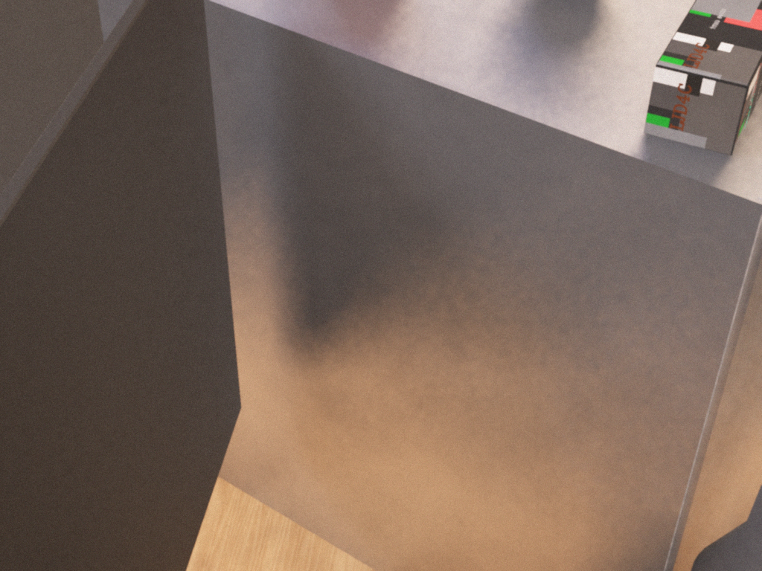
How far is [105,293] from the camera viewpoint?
1.870 feet

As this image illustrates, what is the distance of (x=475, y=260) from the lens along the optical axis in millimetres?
704

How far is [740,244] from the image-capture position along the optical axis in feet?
1.93

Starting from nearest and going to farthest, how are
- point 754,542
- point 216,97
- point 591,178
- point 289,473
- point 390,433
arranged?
1. point 591,178
2. point 754,542
3. point 216,97
4. point 390,433
5. point 289,473

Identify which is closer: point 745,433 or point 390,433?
point 745,433

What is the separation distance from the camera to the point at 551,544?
0.81m

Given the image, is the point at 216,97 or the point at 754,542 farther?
the point at 216,97

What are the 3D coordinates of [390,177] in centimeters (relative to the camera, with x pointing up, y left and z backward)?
(6.4, -0.6, -70.9)

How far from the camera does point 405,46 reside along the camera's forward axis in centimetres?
67.9

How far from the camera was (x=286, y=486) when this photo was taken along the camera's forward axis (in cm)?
97.8

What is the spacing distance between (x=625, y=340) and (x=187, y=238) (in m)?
0.26

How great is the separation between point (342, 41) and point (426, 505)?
360 millimetres

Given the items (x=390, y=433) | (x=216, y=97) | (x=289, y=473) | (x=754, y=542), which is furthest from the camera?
(x=289, y=473)

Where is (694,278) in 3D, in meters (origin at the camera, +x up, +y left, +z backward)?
(0.004, -0.162, -0.615)

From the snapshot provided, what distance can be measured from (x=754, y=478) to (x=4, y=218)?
0.66m

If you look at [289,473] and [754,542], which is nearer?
[754,542]

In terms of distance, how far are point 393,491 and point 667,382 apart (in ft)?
0.94

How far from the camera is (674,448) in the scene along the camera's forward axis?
690mm

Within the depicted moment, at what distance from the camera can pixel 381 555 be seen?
947mm

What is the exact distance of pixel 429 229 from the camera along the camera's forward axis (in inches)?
28.06

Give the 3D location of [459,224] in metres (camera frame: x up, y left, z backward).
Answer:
(0.035, -0.046, -0.696)

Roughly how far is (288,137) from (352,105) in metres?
0.07

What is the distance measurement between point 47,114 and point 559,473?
2.65 meters
